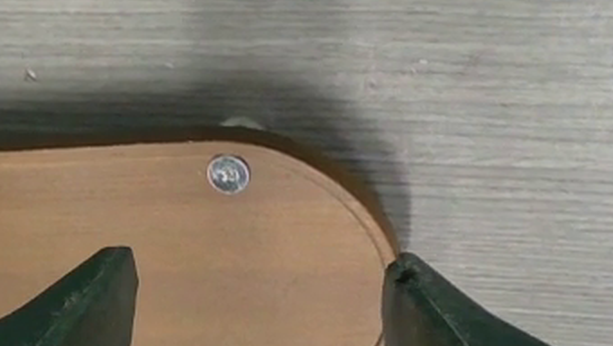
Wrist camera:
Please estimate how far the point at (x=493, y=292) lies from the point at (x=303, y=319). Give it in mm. 64
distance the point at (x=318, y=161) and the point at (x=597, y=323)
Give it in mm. 113
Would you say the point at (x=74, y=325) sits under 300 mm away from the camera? yep
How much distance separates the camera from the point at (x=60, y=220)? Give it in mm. 229
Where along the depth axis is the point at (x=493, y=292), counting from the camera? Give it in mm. 255
